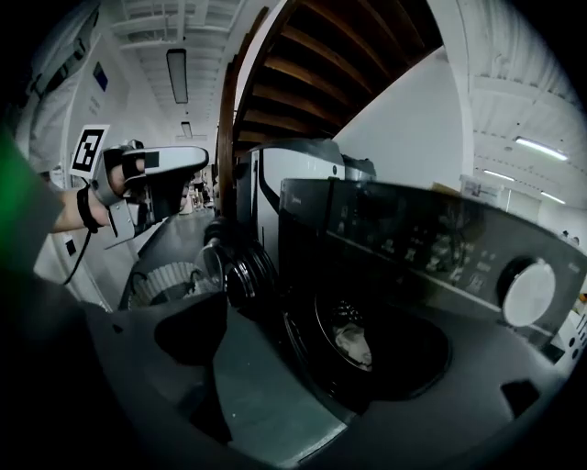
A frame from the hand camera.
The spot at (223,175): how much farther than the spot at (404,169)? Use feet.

0.9 ft

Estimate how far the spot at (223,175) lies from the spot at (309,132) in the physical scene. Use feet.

3.8 ft

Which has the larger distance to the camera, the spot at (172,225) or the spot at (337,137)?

The spot at (172,225)

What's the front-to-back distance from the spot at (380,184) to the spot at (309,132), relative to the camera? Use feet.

4.4 ft

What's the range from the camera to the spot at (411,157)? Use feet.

3.3 ft

